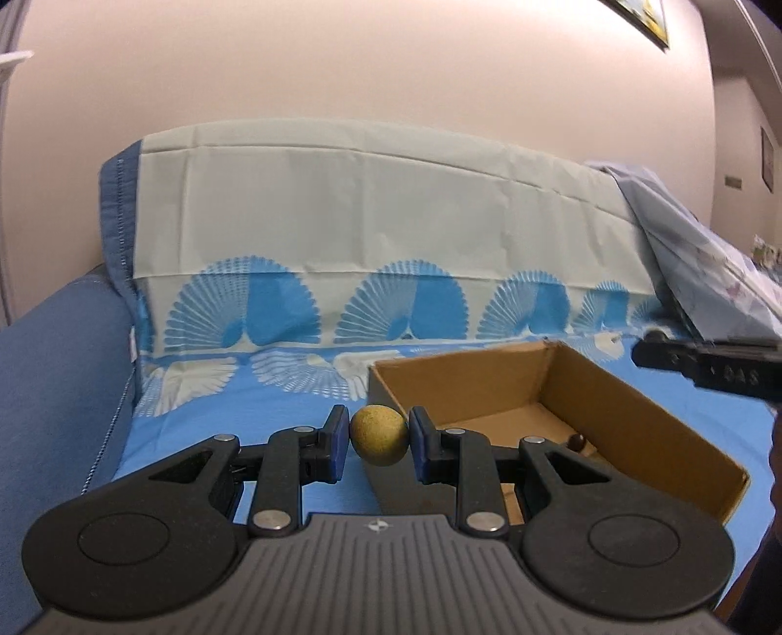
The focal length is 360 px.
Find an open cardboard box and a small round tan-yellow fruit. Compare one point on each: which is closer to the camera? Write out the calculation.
Open cardboard box: at (640, 420), depth ≈ 34.6 cm
Small round tan-yellow fruit: at (380, 435), depth ≈ 13.1 cm
Comparison: 13.1 < 34.6
Answer: small round tan-yellow fruit
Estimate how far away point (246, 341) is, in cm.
59.7
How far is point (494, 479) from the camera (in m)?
0.074
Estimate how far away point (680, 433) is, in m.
0.291
